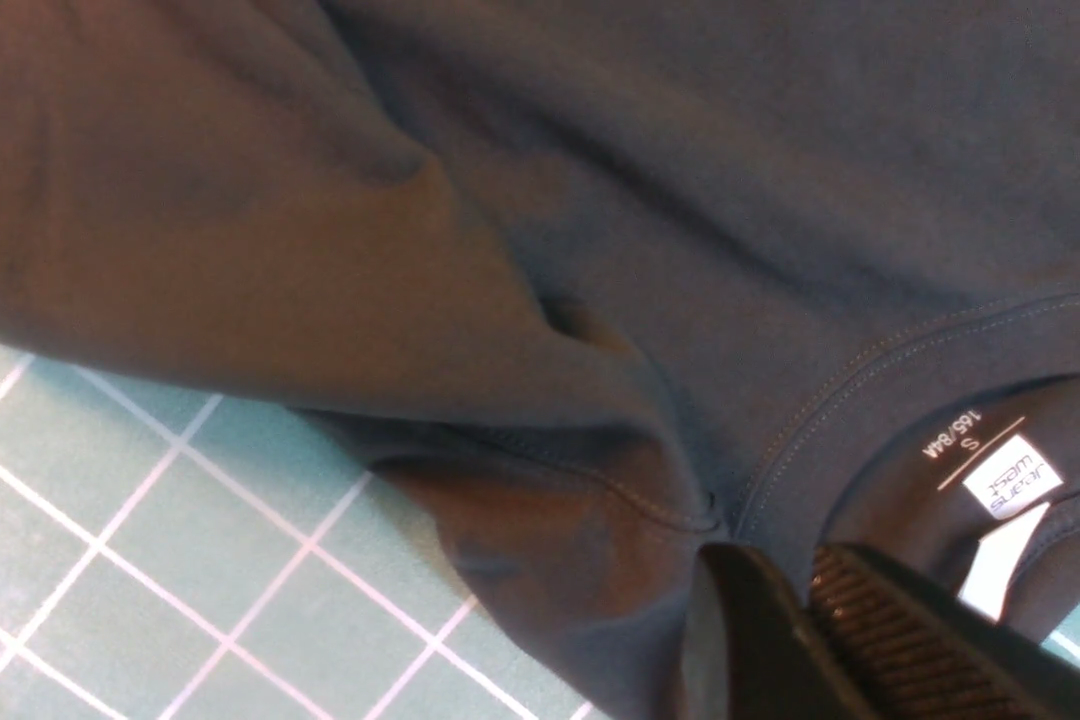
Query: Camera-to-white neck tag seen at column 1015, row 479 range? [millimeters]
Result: roughly 256 mm
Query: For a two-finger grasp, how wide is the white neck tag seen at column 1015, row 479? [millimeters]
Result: roughly 21 mm
